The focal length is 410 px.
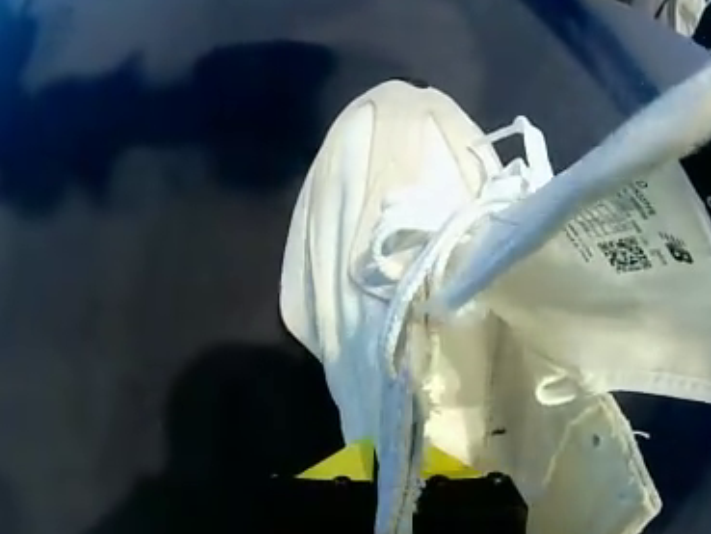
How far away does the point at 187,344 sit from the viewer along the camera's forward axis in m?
0.177

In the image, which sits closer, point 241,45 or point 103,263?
point 103,263

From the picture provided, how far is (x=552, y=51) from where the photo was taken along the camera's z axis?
0.290m

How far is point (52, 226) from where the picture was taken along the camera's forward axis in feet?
0.608

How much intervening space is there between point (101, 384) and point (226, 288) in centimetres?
8.1

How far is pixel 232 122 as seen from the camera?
0.721ft

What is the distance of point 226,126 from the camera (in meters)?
0.218

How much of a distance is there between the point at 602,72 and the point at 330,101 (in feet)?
0.855

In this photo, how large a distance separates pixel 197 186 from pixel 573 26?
378mm

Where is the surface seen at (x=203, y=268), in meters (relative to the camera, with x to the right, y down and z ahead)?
(-0.074, 0.001, 0.189)

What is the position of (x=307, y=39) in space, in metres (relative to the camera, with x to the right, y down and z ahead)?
(-0.036, -0.157, 0.251)

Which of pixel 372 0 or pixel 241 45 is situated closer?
pixel 241 45

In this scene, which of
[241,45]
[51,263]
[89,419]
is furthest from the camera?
[241,45]

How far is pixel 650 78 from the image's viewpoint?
1.031ft

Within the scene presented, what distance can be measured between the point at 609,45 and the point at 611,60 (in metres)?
0.033

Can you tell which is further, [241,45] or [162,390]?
[241,45]

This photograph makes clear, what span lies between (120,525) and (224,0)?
349 millimetres

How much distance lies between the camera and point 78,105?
21.3 centimetres

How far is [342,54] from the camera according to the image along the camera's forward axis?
249 mm

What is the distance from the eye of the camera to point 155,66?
22.9 cm

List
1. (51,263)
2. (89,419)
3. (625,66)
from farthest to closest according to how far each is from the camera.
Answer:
(625,66), (51,263), (89,419)

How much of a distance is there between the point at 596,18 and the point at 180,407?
0.517 metres

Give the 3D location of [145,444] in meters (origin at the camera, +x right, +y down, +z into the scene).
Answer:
(-0.099, 0.080, 0.158)
